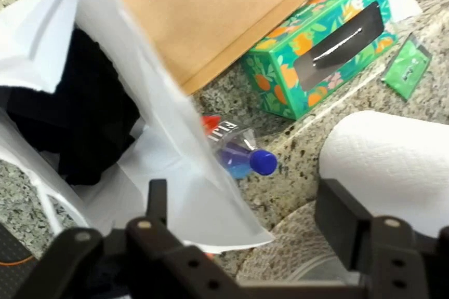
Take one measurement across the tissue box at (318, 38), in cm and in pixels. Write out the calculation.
Physical size ≈ 13.4 cm
Endpoints: (296, 11), (350, 78)
Size in the image = √((350 − 296)² + (78 − 11)²) = 86 px
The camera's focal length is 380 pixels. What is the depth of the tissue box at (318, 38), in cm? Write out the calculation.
Depth = focal length × physical size / size in the image = 380 × 13.4 / 86 = 59.2 cm
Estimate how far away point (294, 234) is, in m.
0.62
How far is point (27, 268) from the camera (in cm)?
147.0
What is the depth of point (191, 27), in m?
0.56
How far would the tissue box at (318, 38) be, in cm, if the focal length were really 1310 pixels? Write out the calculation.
Depth = focal length × physical size / size in the image = 1310 × 13.4 / 86 = 204.1 cm
